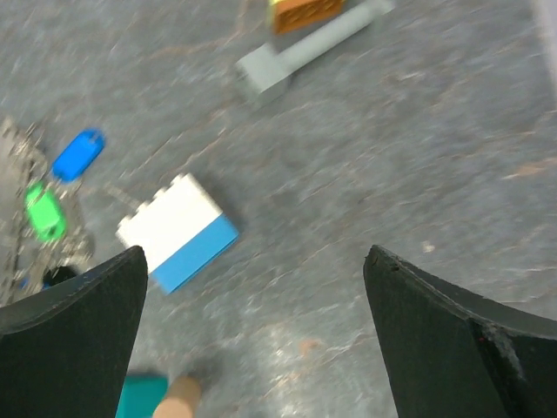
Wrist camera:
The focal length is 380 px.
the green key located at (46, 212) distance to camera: 28 cm
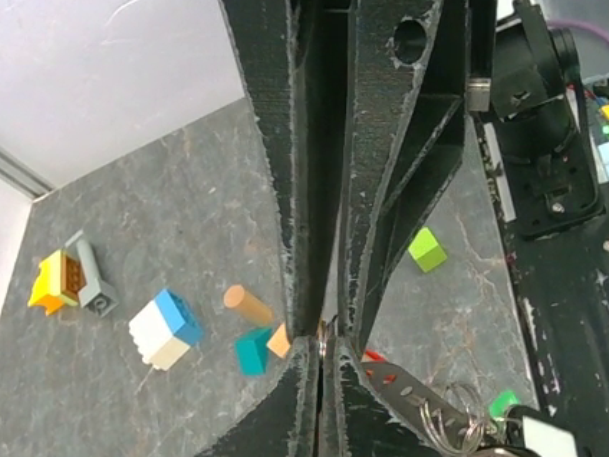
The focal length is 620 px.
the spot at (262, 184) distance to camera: 74 cm
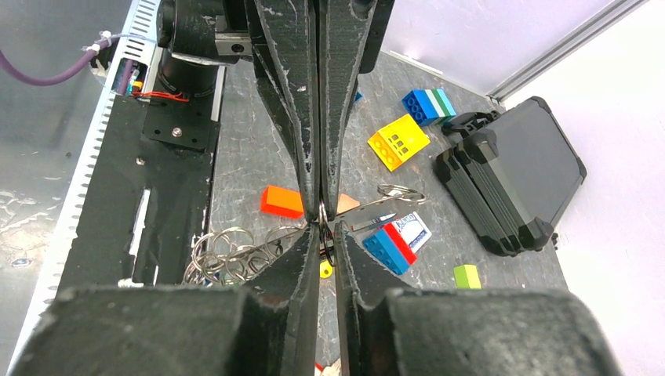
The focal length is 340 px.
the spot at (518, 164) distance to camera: 56 cm
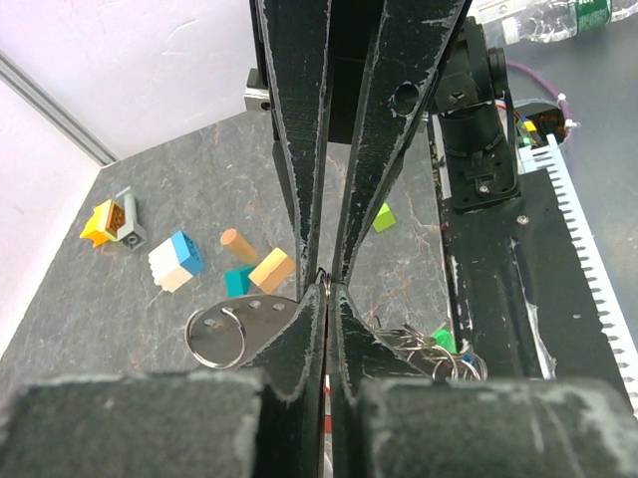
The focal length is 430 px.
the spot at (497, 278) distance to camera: 40 cm
